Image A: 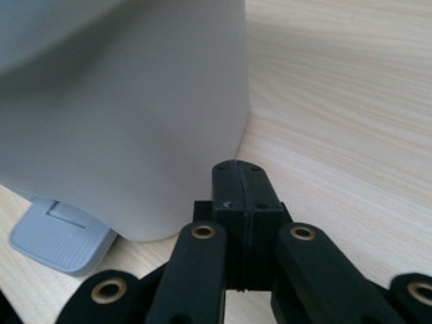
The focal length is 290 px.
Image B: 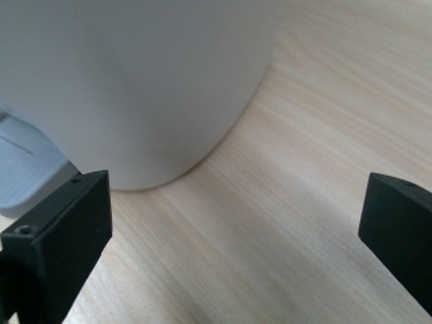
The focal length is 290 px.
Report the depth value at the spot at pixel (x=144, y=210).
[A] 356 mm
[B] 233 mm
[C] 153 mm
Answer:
C
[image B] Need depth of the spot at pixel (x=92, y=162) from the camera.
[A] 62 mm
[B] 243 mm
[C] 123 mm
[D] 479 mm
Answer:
C
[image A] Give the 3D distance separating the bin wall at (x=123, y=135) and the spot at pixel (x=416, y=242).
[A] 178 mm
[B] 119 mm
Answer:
A
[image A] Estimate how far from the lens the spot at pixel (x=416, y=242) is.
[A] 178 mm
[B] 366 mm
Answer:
A
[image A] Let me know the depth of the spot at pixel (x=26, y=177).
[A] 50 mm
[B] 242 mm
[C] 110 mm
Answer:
C
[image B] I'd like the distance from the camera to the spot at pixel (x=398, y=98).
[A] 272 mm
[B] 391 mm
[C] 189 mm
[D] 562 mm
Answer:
C
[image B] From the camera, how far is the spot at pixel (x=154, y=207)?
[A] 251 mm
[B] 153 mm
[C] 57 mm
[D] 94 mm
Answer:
B
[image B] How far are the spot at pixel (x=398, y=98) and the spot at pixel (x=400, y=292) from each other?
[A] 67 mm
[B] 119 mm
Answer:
B
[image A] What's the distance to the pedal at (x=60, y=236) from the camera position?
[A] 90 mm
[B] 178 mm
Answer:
B
